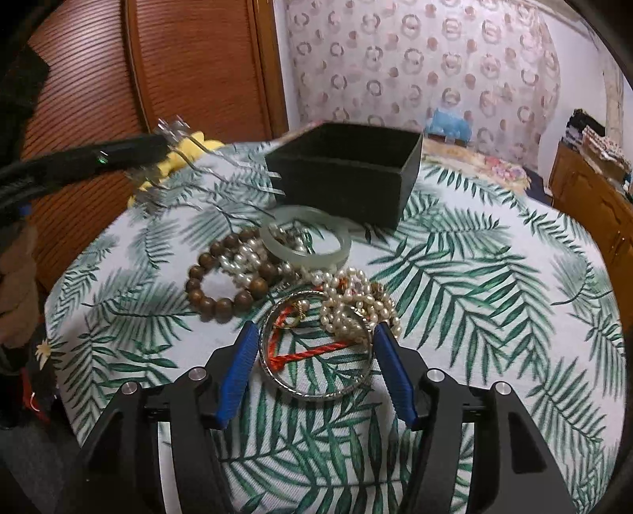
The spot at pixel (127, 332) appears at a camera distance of 155 millimeters.
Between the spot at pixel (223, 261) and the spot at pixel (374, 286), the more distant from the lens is the spot at pixel (223, 261).
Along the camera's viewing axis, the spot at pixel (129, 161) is 92 millimeters out.
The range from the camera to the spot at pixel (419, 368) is 79 millimeters.
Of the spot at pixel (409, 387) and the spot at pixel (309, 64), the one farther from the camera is the spot at pixel (309, 64).
